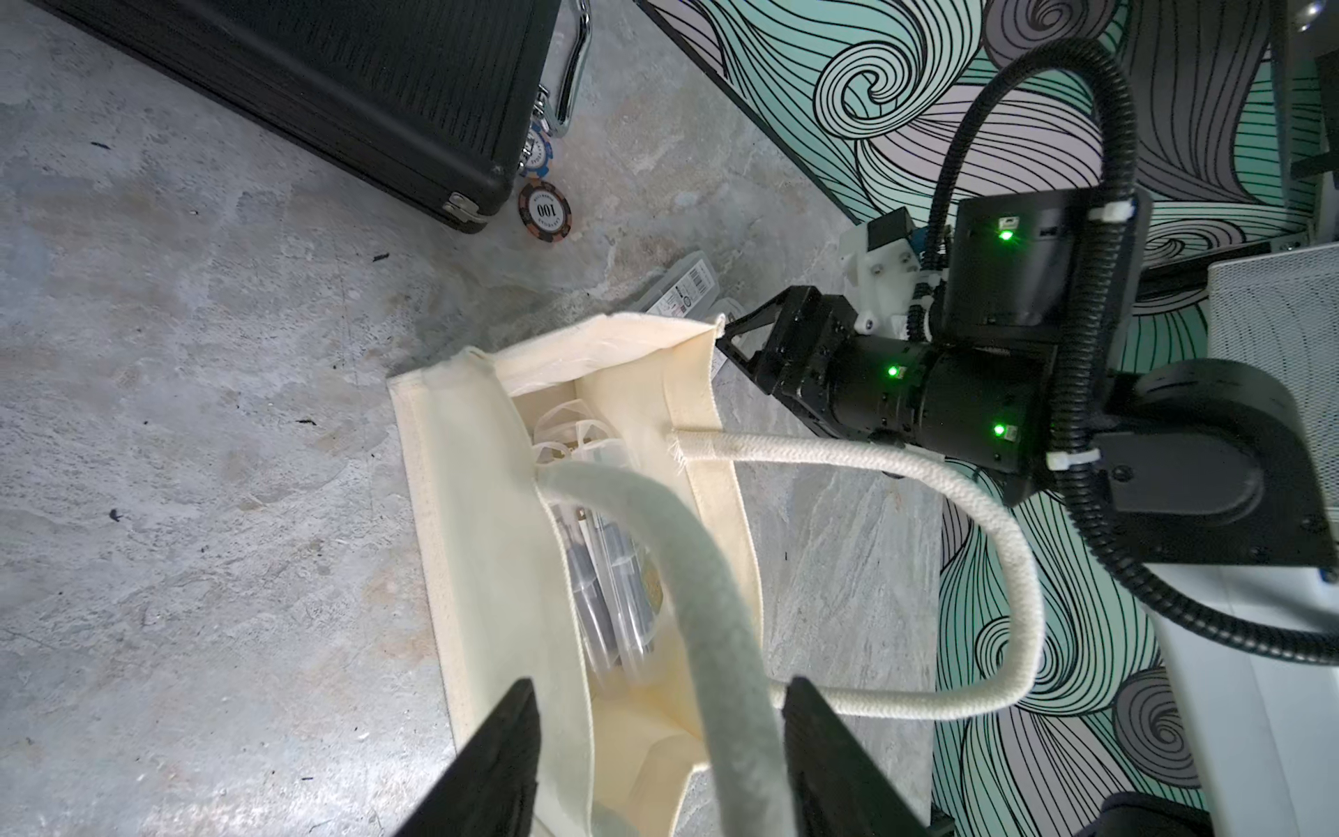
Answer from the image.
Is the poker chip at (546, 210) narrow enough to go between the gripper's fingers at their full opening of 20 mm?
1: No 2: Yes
1
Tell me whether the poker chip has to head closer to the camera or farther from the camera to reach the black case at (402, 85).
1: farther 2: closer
2
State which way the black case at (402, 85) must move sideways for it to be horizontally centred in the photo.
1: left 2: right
2
